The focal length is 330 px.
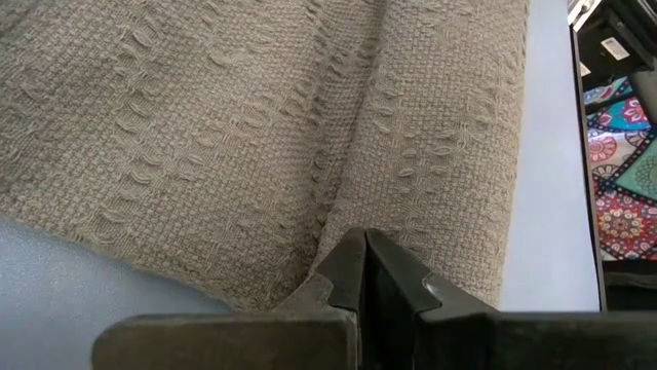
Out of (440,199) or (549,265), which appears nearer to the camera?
(440,199)

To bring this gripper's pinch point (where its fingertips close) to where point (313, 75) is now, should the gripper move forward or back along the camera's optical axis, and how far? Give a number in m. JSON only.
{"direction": "forward", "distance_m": 0.028}

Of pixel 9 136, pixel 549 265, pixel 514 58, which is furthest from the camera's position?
pixel 549 265

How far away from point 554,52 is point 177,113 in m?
0.272

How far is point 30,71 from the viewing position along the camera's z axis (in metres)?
0.097

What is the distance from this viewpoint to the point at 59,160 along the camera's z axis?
0.329 feet

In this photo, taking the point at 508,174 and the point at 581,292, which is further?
the point at 581,292

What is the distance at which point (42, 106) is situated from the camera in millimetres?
99

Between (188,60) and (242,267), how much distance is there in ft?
0.250

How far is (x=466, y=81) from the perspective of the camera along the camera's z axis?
0.125 m

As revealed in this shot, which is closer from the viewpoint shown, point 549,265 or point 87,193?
point 87,193

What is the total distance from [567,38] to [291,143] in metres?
0.269

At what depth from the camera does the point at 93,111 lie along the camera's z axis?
0.105 metres

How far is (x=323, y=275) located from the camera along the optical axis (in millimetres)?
73

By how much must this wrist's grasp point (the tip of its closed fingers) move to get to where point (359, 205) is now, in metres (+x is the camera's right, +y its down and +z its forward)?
(0.000, -0.013, 0.010)

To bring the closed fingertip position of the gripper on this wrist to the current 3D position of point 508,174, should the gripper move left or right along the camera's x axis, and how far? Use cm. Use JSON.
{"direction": "right", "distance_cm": 5.5}

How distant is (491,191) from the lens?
0.117 meters

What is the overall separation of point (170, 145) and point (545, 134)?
0.222 m

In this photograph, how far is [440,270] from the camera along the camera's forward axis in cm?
11.0

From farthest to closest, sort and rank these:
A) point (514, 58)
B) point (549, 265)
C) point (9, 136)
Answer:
point (549, 265)
point (514, 58)
point (9, 136)

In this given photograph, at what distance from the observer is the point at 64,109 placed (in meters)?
0.101

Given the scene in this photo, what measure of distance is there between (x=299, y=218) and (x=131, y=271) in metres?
0.058

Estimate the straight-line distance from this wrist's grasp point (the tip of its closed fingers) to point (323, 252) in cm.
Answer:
1.5

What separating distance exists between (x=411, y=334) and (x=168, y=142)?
3.80 inches

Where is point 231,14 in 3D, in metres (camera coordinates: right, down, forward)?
(-0.038, -0.066, 0.126)

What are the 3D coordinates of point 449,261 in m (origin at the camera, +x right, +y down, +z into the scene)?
(0.039, 0.024, 0.111)

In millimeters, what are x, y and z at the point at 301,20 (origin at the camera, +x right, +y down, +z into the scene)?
(-13, -70, 137)
